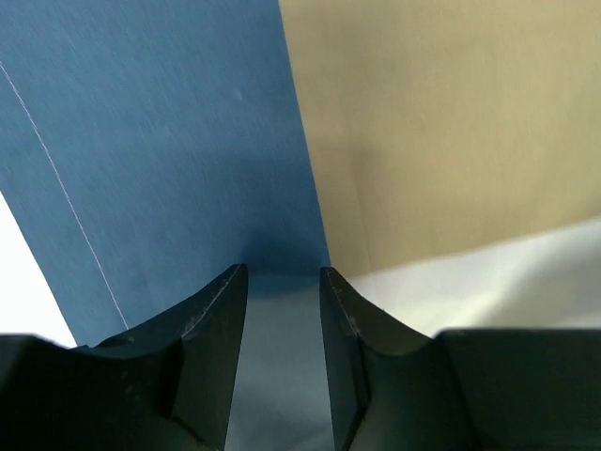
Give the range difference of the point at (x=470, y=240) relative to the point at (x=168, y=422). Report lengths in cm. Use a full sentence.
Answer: Measured from the camera, the point at (x=470, y=240) sits behind the point at (x=168, y=422) by 8.1 cm.
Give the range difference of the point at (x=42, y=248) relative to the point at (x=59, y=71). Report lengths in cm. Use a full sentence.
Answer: Measured from the camera, the point at (x=42, y=248) sits behind the point at (x=59, y=71) by 2.8 cm.
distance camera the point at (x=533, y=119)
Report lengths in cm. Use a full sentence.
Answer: The camera depth at the point at (x=533, y=119) is 12.8 cm.
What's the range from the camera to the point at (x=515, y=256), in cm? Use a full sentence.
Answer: The estimated depth of the point at (x=515, y=256) from the camera is 15.1 cm.
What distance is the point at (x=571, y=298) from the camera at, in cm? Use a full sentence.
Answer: Seen from the camera, the point at (x=571, y=298) lies at a depth of 16.1 cm.
